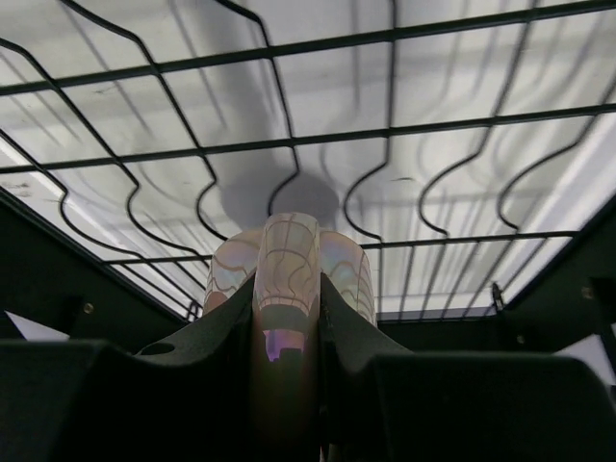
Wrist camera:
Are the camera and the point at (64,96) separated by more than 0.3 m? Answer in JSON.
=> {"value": false}
